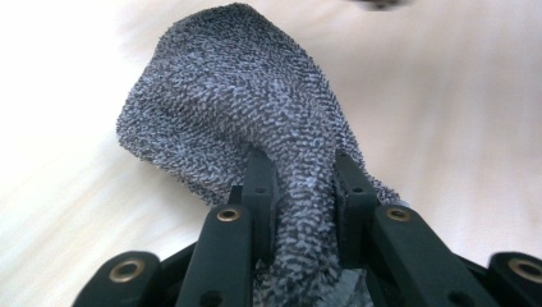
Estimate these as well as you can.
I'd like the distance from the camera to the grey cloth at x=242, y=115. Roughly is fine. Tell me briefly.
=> Its depth is about 0.09 m.
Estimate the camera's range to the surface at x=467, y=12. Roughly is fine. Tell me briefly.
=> Approximately 0.27 m.
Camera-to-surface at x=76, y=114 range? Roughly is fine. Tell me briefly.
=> It's roughly 0.16 m from the lens.
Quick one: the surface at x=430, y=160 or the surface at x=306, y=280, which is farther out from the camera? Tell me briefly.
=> The surface at x=430, y=160, I'd say.
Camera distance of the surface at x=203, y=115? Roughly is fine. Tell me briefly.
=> Looks like 0.09 m.
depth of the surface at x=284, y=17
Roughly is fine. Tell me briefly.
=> It's 0.23 m away.
